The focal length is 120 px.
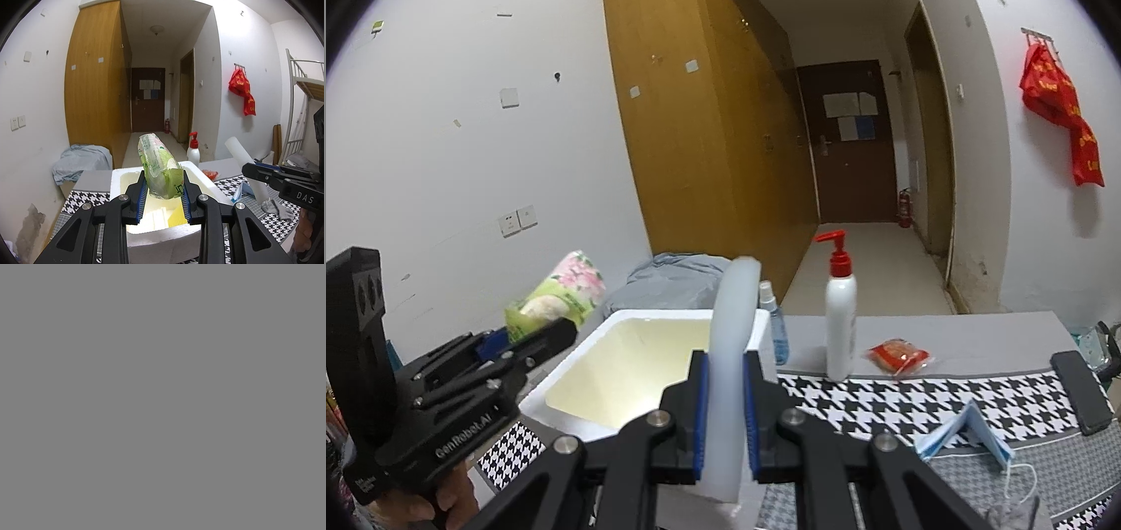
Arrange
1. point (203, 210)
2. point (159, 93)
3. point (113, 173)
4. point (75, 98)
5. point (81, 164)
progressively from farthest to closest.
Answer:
point (159, 93)
point (75, 98)
point (81, 164)
point (113, 173)
point (203, 210)

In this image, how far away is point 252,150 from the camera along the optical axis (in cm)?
162.3

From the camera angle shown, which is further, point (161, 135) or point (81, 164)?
point (161, 135)

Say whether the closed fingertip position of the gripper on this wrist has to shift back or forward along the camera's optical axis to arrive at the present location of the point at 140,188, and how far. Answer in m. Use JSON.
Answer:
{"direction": "back", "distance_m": 0.039}

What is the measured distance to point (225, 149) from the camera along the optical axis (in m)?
1.518

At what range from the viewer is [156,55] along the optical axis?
324.9cm

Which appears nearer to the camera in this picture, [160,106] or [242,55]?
[242,55]

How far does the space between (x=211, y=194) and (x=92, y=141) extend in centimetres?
146.9

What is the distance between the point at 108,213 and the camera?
2.39 inches

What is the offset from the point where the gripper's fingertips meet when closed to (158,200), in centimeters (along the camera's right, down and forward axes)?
(-1.1, 10.8, 15.0)

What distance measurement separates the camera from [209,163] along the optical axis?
60.0 centimetres

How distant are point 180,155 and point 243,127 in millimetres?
1320

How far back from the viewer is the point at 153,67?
337.8 centimetres

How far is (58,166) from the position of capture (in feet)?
2.925

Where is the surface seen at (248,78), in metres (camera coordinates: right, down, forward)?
(1.164, -0.848, 1.248)

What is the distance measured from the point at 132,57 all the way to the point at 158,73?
0.996 meters

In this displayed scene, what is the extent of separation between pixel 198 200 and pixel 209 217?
1.7cm

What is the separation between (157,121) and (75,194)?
12.147ft

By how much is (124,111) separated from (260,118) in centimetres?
256.0

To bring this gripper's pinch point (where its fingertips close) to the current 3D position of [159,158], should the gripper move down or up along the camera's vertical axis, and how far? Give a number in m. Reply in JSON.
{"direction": "up", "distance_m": 0.020}

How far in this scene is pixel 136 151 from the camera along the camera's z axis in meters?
2.614

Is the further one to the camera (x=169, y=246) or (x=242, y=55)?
(x=242, y=55)

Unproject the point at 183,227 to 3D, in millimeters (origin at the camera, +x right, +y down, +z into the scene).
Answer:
(25, 104, 124)

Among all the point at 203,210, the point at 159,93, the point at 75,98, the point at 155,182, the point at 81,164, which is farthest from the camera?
the point at 159,93

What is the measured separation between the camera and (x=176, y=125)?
10.362 feet

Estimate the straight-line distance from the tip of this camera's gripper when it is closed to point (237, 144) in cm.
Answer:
11.7

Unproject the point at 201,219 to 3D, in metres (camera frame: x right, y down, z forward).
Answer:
(0.025, 0.051, 0.067)
